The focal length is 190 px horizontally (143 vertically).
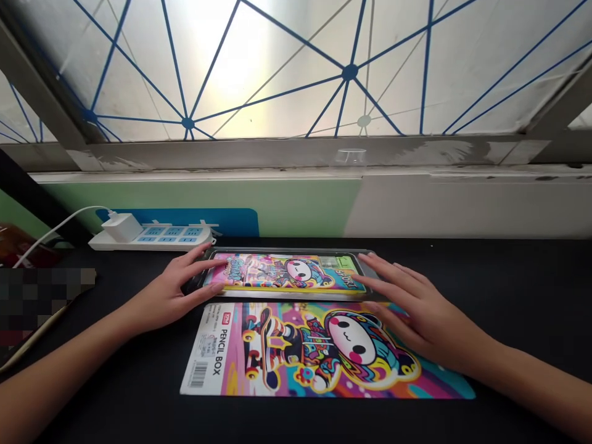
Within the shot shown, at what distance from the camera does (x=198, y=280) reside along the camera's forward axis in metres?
0.267

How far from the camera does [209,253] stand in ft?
1.026

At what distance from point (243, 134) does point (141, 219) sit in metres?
0.315

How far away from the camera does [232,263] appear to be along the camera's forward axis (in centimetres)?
30.0

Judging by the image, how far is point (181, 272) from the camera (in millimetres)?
248

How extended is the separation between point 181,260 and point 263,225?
7.29 inches

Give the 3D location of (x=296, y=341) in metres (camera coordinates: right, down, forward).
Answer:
(0.000, 0.191, 0.240)

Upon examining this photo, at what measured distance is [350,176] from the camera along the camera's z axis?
0.351m

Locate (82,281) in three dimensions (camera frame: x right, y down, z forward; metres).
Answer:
(-0.367, 0.138, 0.279)

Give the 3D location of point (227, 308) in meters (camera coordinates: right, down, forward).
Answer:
(-0.097, 0.162, 0.263)

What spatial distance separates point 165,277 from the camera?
0.238 meters

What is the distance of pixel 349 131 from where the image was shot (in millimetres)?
361

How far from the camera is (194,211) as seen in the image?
38.1cm

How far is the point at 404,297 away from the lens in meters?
0.233

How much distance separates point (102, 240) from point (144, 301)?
0.787ft

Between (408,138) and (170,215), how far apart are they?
493mm

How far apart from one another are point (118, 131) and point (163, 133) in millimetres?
81
